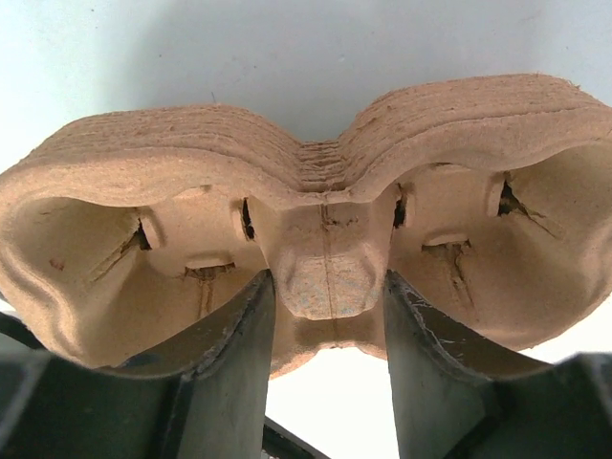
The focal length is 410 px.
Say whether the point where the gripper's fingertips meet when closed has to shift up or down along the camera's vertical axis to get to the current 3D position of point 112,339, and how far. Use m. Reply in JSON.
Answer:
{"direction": "down", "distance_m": 0.023}

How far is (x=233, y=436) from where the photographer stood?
8.1cm

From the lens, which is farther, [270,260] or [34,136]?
[34,136]

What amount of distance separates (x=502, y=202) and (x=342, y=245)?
85mm

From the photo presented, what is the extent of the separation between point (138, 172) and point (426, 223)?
0.11 metres

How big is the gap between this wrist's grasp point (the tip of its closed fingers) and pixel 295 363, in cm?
3.9

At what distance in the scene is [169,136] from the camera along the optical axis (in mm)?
119

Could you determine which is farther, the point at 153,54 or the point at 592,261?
the point at 153,54

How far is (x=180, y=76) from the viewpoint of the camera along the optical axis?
17.1 cm

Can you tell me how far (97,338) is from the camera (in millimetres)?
153

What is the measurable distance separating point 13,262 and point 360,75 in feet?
0.46

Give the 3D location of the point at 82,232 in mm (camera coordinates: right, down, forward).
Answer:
(-76, 1, 146)

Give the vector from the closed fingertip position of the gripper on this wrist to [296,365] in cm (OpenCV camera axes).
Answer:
(-1.2, 3.6, 1.4)

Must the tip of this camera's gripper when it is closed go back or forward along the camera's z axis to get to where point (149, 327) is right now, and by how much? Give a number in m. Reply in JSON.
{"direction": "forward", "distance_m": 0.020}

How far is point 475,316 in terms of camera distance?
6.37 inches

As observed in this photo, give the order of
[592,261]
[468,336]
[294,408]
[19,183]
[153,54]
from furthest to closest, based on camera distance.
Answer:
1. [294,408]
2. [153,54]
3. [592,261]
4. [19,183]
5. [468,336]

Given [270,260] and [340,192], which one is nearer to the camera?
[340,192]

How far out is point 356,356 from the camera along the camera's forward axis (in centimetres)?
29.3

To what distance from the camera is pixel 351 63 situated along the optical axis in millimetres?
169

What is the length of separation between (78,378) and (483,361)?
0.06 metres

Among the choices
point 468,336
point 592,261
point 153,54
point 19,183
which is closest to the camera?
point 468,336

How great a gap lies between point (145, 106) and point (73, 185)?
0.07 metres

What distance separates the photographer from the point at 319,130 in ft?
0.61

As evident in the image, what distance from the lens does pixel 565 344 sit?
0.30 m

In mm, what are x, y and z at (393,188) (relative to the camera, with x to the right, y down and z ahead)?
(34, -16, 156)

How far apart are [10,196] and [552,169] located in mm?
176

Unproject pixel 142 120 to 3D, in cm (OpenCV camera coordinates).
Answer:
(-4.9, -3.3, 12.8)
